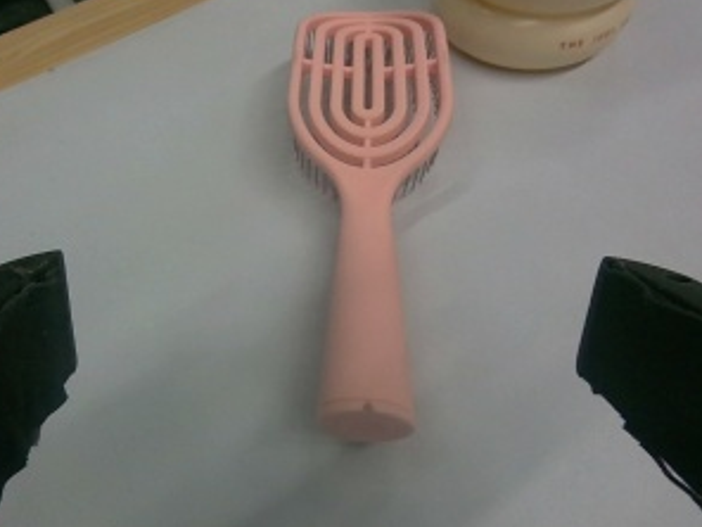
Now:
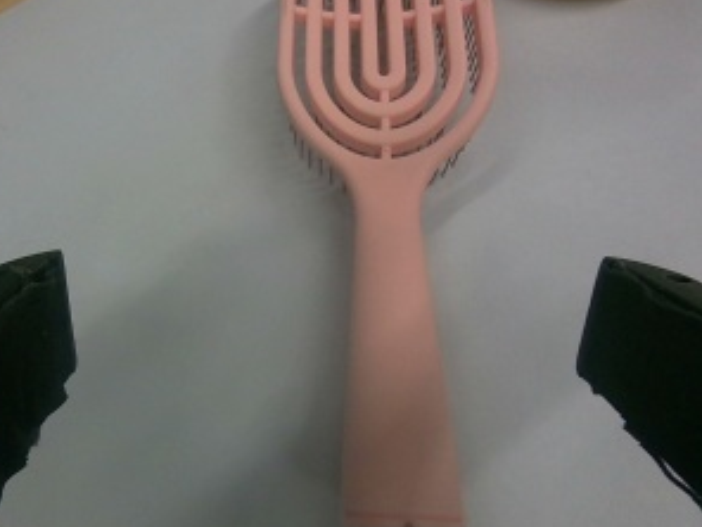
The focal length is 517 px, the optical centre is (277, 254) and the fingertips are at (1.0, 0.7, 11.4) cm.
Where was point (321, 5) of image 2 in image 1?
[323, 60]
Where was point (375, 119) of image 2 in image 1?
[360, 139]
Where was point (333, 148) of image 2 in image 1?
[327, 158]
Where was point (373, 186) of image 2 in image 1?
[355, 187]
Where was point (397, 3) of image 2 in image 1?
[380, 61]
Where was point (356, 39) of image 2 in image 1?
[348, 83]
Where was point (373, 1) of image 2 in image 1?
[362, 59]
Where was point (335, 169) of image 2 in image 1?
[327, 176]
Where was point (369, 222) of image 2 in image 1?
[350, 216]
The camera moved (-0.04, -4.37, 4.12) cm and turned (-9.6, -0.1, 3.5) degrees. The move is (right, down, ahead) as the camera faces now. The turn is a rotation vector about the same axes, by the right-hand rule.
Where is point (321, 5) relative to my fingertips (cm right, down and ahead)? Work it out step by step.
Match in image 1: (323, 60)
Lens distortion: small
With the camera's turn undone = (323, 60) rotated by (9.6, 0.1, -3.5) degrees = (312, -49)
Disparity in y = -49 − 5 = -54 px
Pixels from centre = -49 − 254 = -303 px
Depth = (focal length × move down − pixels from centre × move ahead) ÷ disparity = (517 × (-4.37) − (-303) × 4.12) ÷ (-54) = (-2259.29 − (-1248.36)) ÷ (-54) = -1010.93 ÷ (-54) = 18.7 cm
Right of the camera = (x − centre x) × depth ÷ focal length = (321 − 277) × 18.7 ÷ 517 = 1.6 cm
Down from the camera = (y − centre y) × depth ÷ focal length = (5 − 254) × 18.7 ÷ 517 = -9.0 cm
Offset = (right, down, depth) − fingertips = (1.6, -9.0, 18.7) − (1.0, 0.7, 11.4) = (0.6, -9.7, 7.3) cm
If I closed now, would that point be between the fingertips? no
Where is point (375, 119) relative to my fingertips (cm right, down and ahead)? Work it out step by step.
Match in image 1: (360, 139)
Lens distortion: small
With the camera's turn undone = (360, 139) rotated by (9.6, 0.1, -3.5) degrees = (355, 38)
Disparity in y = 38 − 119 = -81 px
Pixels from centre = 38 − 254 = -216 px
Depth = (focal length × move down − pixels from centre × move ahead) ÷ disparity = (517 × (-4.37) − (-216) × 4.12) ÷ (-81) = (-2259.29 − (-889.92)) ÷ (-81) = -1369.37 ÷ (-81) = 16.9 cm
Right of the camera = (x − centre x) × depth ÷ focal length = (375 − 277) × 16.9 ÷ 517 = 3.2 cm
Down from the camera = (y − centre y) × depth ÷ focal length = (119 − 254) × 16.9 ÷ 517 = -4.4 cm
Offset = (right, down, depth) − fingertips = (3.2, -4.4, 16.9) − (1.0, 0.7, 11.4) = (2.2, -5.1, 5.5) cm
If I closed now, would that point be between the fingertips? no
